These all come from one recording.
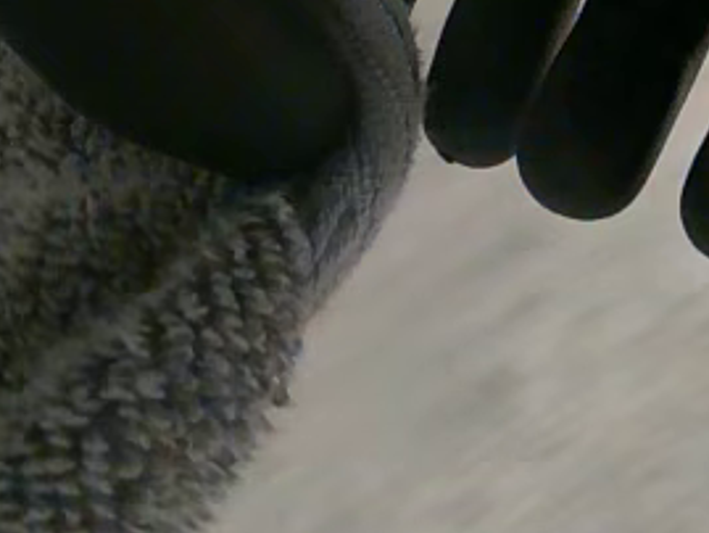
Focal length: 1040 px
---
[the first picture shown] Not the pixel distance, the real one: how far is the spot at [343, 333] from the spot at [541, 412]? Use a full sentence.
From the spot at [343, 333] to the spot at [541, 412] it is 11.7cm.
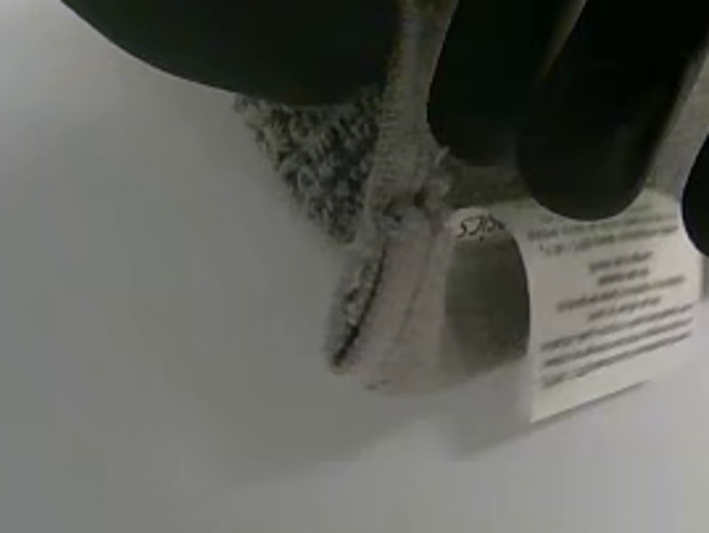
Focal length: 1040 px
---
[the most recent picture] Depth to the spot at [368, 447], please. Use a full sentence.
The scene depth at the spot at [368, 447] is 34.1cm.
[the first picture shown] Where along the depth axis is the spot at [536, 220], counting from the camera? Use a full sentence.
The z-distance from the camera to the spot at [536, 220] is 58.4cm.
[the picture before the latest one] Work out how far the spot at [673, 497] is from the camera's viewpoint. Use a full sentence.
The camera sees the spot at [673, 497] at a depth of 54.3cm.
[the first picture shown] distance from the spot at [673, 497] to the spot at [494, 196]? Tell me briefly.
Straight-line distance, the spot at [673, 497] to the spot at [494, 196]: 19.1cm.
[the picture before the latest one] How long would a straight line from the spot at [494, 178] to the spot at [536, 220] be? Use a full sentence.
A string stretched from the spot at [494, 178] to the spot at [536, 220] would measure 3.4cm.
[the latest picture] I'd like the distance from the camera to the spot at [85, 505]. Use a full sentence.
In camera coordinates, the spot at [85, 505] has a depth of 32.1cm.
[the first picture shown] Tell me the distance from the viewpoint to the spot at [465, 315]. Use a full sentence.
From the lens, the spot at [465, 315] is about 57.6cm away.
